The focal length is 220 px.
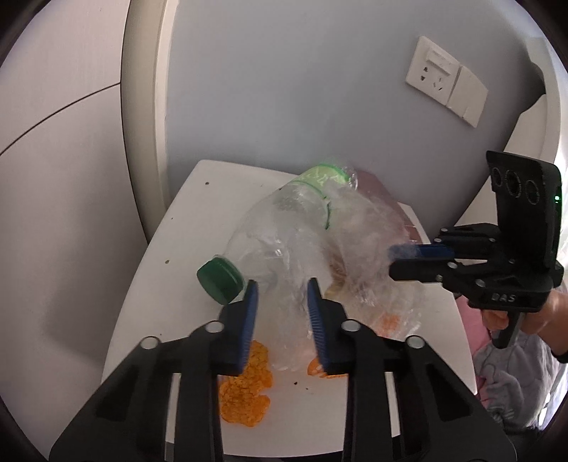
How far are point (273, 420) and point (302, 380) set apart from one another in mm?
36

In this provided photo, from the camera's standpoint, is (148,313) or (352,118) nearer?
(148,313)

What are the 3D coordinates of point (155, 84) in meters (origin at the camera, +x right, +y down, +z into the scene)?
(-0.161, -0.188, 0.191)

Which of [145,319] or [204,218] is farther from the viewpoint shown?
[204,218]

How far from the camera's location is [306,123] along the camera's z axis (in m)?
0.27

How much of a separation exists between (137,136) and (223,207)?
0.578 ft

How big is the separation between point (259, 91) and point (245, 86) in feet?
0.07

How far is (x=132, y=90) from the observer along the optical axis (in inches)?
7.33

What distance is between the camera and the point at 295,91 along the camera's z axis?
238 millimetres

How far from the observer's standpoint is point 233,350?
0.222 feet

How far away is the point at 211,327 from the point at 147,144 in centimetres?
28.6

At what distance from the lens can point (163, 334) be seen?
0.418 feet

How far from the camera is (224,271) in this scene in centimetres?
12.8

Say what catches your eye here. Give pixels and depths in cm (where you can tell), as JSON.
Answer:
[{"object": "clear plastic bag", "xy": [319, 256]}, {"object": "small white table", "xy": [149, 284], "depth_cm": 15.0}]

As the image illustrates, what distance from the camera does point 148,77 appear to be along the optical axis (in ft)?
0.60

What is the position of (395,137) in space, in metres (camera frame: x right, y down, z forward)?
(0.165, -0.142, 0.270)

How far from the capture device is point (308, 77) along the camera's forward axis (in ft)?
0.74
